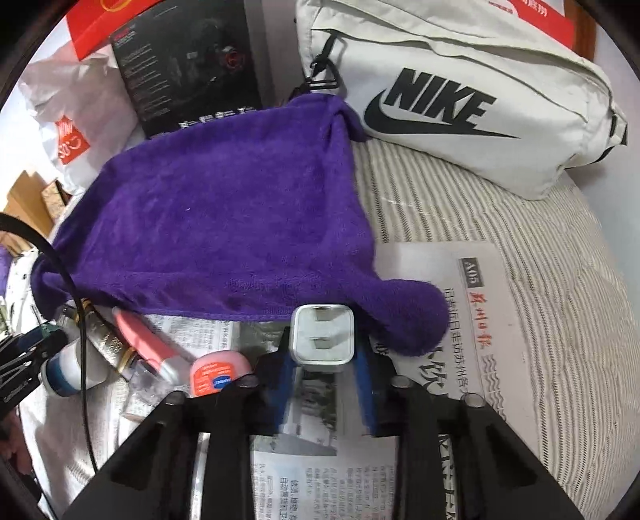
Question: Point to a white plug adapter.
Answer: 322,340

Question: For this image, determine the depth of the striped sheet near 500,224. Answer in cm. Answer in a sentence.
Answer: Relative to the camera, the striped sheet near 500,224 sits at a depth of 16.5 cm.

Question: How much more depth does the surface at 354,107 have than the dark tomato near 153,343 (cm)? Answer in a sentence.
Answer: The camera can't see the dark tomato from here.

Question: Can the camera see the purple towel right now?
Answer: yes

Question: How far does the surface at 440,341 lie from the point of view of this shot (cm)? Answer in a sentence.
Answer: Seen from the camera, the surface at 440,341 lies at a depth of 10.9 cm.

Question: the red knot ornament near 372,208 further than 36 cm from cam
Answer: I don't see a red knot ornament.

